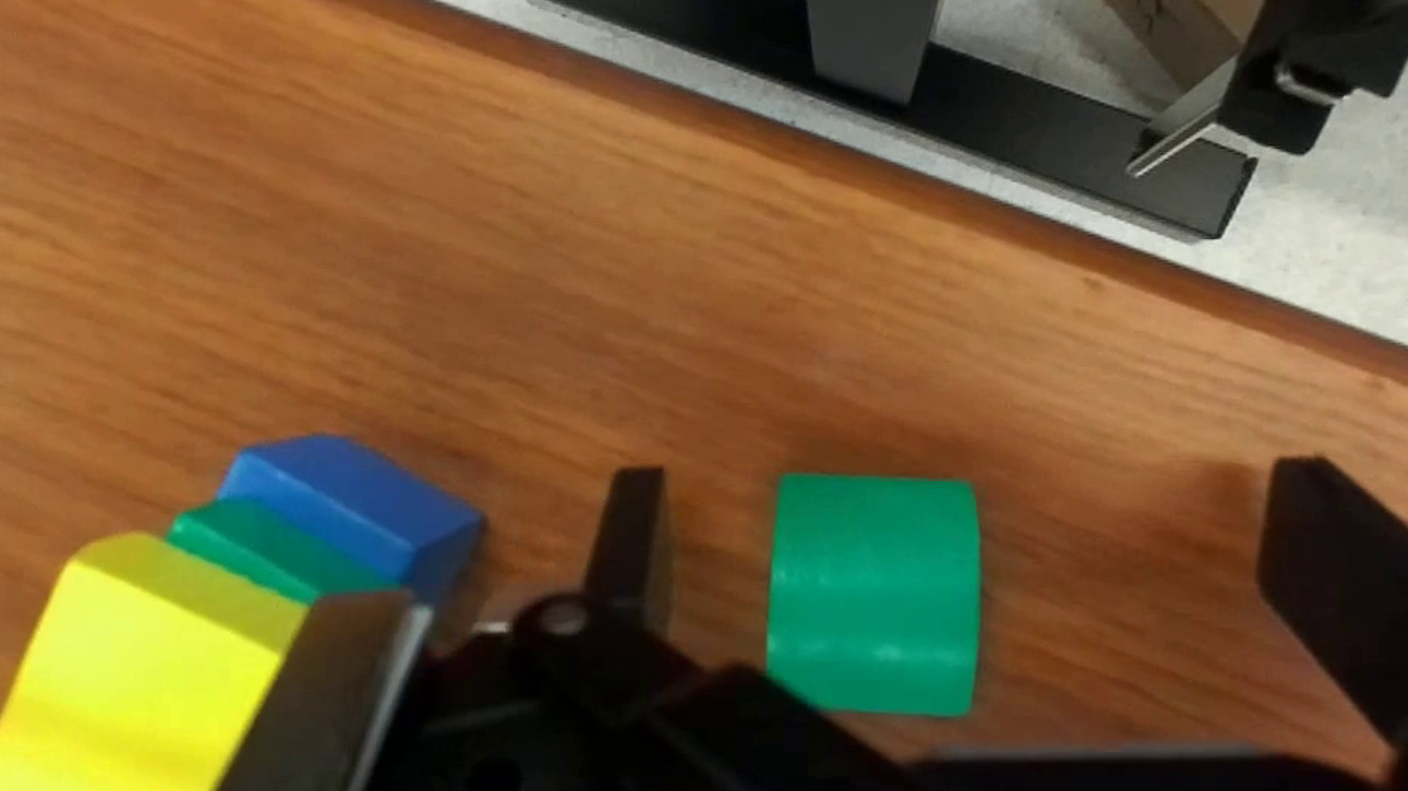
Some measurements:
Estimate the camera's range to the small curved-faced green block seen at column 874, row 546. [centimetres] About 15.0 centimeters
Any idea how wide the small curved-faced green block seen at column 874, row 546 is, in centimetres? About 2.8 centimeters
